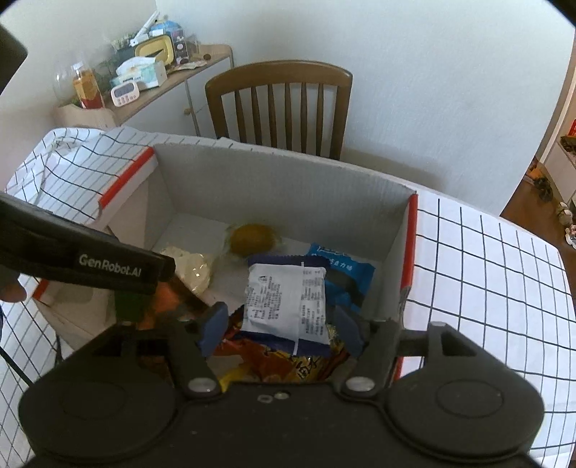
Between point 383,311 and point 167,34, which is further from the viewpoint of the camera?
point 167,34

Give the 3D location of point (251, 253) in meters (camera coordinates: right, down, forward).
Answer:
(-0.032, 0.008, 0.276)

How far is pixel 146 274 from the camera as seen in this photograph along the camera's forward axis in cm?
12.5

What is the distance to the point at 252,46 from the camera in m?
0.81

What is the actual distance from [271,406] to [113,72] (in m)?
0.95

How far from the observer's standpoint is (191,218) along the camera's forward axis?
333 mm

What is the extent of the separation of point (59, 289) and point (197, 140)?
1.191 feet

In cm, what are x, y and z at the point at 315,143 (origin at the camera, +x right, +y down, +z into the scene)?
(12.0, -36.7, 90.9)

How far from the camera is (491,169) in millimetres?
822

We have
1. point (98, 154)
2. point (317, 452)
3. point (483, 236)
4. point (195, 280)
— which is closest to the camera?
point (317, 452)

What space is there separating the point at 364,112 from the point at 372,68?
7.35 inches

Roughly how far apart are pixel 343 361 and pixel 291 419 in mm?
169

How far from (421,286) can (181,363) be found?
0.894 ft

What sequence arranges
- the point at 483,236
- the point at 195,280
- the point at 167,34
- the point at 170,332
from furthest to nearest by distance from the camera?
the point at 167,34 → the point at 483,236 → the point at 195,280 → the point at 170,332

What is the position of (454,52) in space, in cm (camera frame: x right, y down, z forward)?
(56.4, -63.2, 56.4)

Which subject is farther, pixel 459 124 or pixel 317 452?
pixel 459 124

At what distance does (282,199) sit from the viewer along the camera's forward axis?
0.875 ft

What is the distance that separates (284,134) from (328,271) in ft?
2.53

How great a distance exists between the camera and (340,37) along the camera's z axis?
695 mm

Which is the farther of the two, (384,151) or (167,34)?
(384,151)

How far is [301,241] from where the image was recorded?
30.3 cm

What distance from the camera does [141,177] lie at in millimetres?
256

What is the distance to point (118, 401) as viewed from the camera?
0.04m
